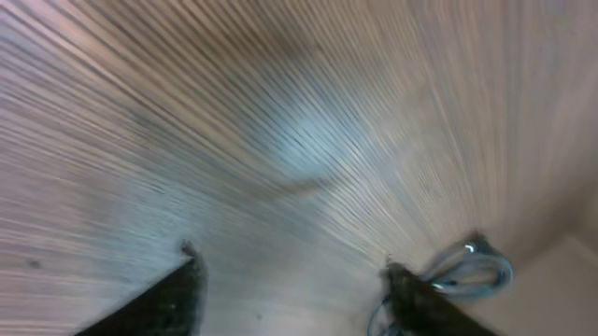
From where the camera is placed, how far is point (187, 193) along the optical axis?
134 millimetres

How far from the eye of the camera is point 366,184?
7.73 inches

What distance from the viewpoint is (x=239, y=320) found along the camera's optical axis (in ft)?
0.783

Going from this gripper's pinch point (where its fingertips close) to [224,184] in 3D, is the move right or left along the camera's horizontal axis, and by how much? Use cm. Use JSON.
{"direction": "left", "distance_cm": 3.4}

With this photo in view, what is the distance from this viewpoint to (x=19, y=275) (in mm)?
122

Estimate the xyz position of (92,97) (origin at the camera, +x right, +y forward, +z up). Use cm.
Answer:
(-6.5, 9.4, 2.2)

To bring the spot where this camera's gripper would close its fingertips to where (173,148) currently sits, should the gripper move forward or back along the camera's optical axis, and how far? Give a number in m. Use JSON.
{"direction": "forward", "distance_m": 0.022}

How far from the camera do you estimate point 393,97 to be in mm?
156

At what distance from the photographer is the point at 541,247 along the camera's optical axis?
74.7cm

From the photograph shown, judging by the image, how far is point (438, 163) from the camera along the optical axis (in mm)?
224

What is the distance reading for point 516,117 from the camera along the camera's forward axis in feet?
0.770

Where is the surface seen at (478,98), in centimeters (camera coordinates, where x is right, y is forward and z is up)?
(11.6, 19.4, 4.5)

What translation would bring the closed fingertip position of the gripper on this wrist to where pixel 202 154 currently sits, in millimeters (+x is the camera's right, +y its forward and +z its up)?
(-39, 30, 40)

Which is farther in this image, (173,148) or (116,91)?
(173,148)

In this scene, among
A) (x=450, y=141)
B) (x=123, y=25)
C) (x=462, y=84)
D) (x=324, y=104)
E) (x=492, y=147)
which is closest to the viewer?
(x=123, y=25)

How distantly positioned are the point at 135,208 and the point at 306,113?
84 mm

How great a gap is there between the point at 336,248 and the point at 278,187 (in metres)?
0.100

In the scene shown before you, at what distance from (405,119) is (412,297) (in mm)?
115

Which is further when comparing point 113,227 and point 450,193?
point 450,193

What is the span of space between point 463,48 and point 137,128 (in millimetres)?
160

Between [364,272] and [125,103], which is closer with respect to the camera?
[125,103]

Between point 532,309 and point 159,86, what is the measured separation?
1.065 m

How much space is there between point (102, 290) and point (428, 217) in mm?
256

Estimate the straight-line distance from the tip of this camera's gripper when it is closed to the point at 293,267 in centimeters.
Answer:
13.3

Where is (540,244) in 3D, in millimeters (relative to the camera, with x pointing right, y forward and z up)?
(567, 705, -177)

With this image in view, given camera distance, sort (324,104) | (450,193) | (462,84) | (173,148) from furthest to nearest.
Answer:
(450,193) → (462,84) → (324,104) → (173,148)

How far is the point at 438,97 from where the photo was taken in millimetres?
174
